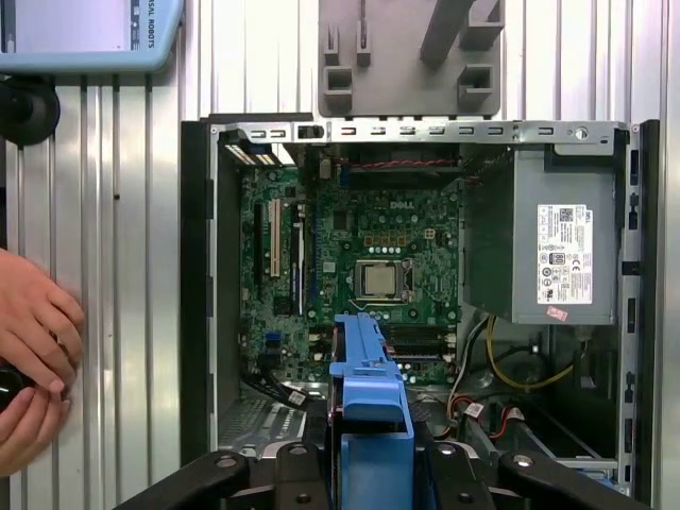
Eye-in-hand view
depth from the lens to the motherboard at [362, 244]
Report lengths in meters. 0.476 m.
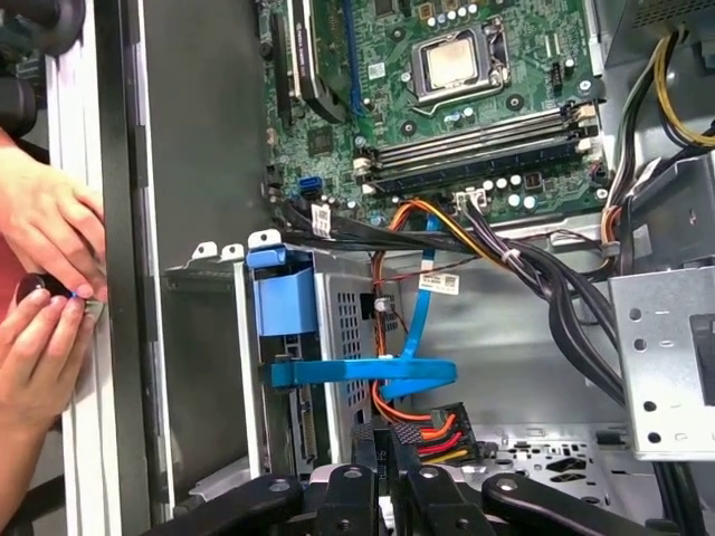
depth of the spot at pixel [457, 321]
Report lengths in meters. 0.329 m.
